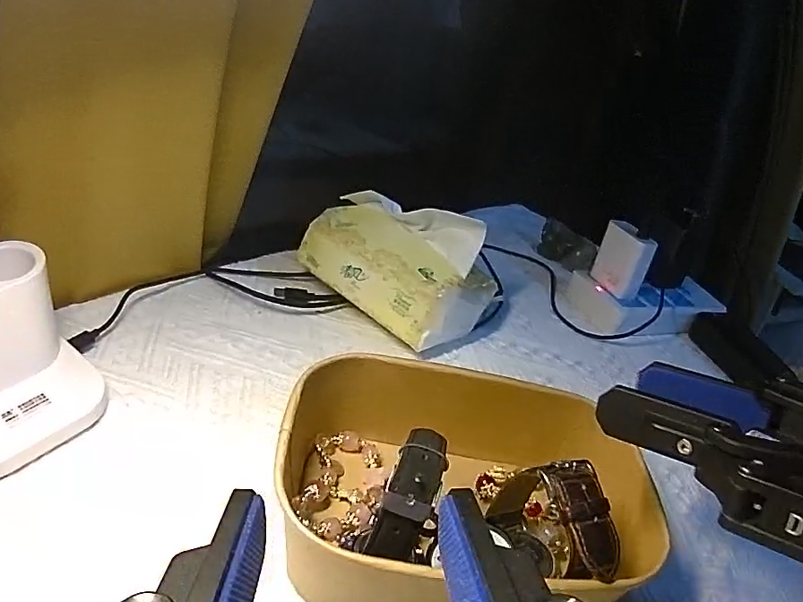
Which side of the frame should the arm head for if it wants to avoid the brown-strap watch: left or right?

Left.

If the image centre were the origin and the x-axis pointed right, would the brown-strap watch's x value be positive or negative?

Positive.

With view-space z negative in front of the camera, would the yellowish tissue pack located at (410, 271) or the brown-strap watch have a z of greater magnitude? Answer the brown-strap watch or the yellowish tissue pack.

The yellowish tissue pack.

